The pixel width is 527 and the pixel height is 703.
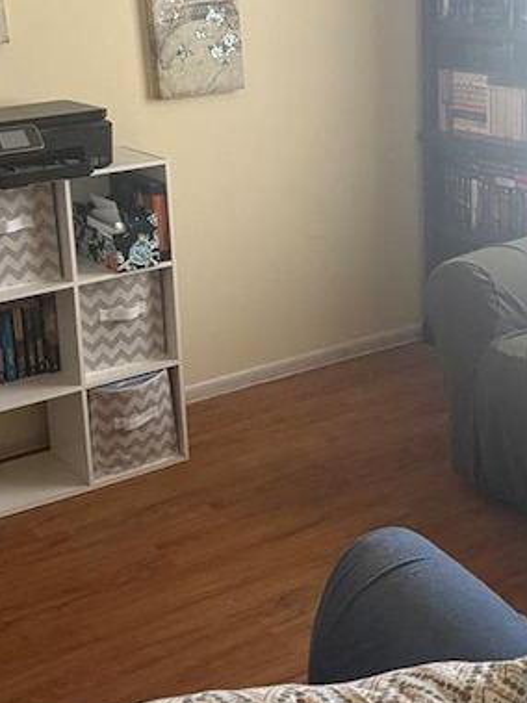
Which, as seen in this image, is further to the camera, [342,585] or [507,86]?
[507,86]

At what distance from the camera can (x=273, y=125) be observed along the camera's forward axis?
12.5 ft

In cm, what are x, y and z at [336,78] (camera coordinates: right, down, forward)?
(25, -93, 389)

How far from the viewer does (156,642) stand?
105 inches

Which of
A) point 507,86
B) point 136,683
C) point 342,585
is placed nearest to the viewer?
point 342,585

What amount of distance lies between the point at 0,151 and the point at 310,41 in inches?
52.2

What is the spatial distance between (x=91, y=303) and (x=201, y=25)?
3.12 ft

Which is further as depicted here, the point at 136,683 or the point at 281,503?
the point at 281,503

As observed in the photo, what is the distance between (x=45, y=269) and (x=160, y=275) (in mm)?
346

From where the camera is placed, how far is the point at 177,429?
3.49 meters

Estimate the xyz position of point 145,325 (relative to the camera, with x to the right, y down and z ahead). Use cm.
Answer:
(-34, -8, 338)

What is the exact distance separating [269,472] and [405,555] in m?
1.82

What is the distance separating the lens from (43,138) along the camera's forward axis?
117 inches

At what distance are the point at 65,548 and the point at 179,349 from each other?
25.5 inches

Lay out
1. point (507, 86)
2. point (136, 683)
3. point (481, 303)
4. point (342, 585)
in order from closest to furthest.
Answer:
point (342, 585), point (136, 683), point (481, 303), point (507, 86)

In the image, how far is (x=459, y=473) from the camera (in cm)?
324

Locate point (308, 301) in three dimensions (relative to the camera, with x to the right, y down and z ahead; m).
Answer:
(0.16, -0.18, 4.08)

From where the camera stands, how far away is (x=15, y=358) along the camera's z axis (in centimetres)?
331

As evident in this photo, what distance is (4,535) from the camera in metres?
3.16

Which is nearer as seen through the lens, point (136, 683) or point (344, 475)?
point (136, 683)

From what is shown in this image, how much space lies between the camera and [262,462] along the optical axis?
347cm

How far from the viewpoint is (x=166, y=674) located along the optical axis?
2.57 m

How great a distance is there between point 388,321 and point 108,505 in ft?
4.78
